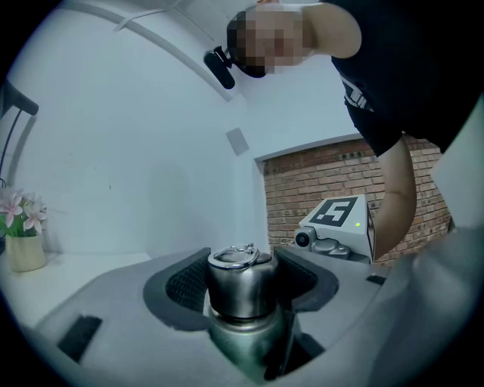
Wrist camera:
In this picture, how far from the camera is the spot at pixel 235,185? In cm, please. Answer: The spot at pixel 235,185 sits about 97.8 cm away.
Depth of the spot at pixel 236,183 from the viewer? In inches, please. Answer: Estimated at 38.9 in.
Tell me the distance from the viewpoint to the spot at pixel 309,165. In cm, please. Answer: Somewhere near 88.8 cm.
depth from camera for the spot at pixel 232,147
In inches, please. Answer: It's about 40.2 in away.
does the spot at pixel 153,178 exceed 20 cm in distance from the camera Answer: yes
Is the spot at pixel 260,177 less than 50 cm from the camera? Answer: no
